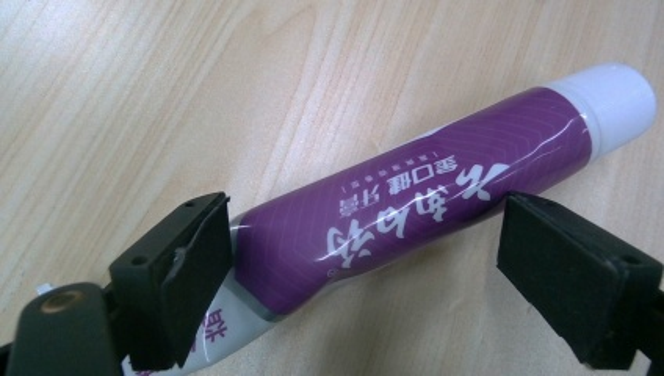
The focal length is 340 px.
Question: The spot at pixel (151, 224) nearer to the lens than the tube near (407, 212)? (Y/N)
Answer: N

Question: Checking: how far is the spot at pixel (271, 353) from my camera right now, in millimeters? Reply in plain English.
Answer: Measured from the camera, the spot at pixel (271, 353) is 118mm away.

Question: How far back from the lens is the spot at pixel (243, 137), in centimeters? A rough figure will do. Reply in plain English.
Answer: The range from the camera to the spot at pixel (243, 137) is 13cm.

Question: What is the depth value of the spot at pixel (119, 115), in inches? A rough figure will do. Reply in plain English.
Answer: The depth of the spot at pixel (119, 115) is 5in.

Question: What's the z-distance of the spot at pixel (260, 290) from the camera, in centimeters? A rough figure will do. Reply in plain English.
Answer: The depth of the spot at pixel (260, 290) is 9cm.

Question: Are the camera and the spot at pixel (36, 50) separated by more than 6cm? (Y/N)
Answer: Y

